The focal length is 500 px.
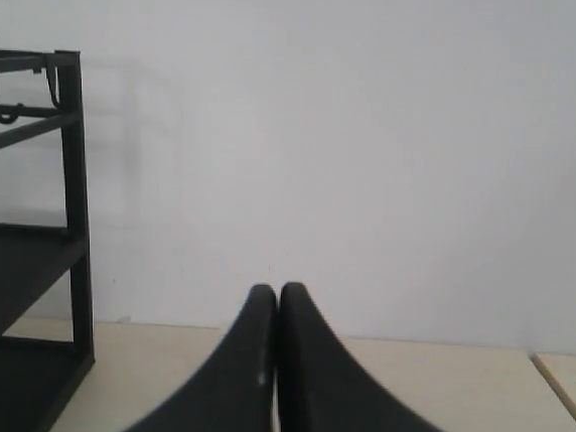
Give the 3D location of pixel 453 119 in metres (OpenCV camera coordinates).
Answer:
(0.214, -0.125, 0.640)

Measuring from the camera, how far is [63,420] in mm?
566

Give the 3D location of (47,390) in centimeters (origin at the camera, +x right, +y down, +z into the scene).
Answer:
(-27.7, 20.0, 58.8)

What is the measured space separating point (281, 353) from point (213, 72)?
0.57 meters

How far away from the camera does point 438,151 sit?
65.5 cm

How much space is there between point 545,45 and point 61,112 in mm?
570

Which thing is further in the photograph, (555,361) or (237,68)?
(555,361)

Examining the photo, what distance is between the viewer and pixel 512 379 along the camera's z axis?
0.68 metres

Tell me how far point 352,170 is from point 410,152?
79 millimetres

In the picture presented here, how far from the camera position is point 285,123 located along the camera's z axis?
2.115 feet

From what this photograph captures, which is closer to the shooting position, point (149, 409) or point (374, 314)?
point (149, 409)

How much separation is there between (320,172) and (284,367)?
0.58m

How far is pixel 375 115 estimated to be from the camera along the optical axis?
63.9cm

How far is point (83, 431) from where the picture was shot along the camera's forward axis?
0.55 metres

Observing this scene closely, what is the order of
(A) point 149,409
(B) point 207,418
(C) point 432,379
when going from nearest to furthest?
(B) point 207,418
(A) point 149,409
(C) point 432,379

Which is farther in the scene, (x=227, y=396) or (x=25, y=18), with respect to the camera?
(x=25, y=18)

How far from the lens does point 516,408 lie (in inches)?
24.65

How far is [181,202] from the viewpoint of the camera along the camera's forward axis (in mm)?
687

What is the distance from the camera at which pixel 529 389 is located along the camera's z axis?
66.3 cm

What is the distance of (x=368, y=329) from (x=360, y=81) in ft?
1.20

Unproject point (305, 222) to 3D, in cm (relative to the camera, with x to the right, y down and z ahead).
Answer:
(2.5, 0.8, 69.4)

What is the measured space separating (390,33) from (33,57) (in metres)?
0.40

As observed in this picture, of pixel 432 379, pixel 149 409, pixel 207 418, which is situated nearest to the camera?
pixel 207 418
